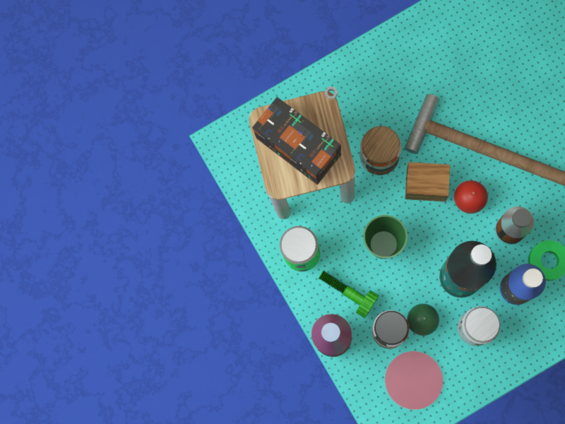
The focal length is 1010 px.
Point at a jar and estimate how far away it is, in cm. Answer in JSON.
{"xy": [380, 150], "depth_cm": 177.2}
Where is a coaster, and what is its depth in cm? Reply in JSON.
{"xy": [414, 380], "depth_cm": 179.0}
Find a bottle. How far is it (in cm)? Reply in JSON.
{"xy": [514, 225], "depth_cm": 171.2}
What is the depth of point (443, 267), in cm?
175.7
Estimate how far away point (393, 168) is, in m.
1.839
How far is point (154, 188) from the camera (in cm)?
266.5
